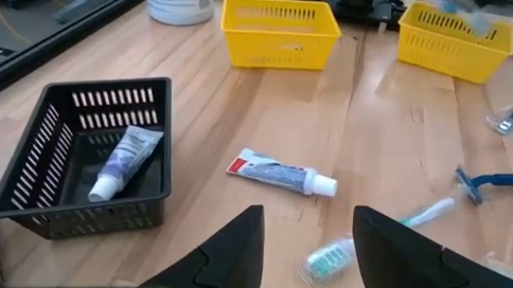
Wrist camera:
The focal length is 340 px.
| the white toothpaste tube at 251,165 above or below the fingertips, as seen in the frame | above |
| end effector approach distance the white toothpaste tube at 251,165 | 21 centimeters |
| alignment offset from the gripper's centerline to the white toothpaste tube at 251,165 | left: 4 centimeters, down: 6 centimeters |
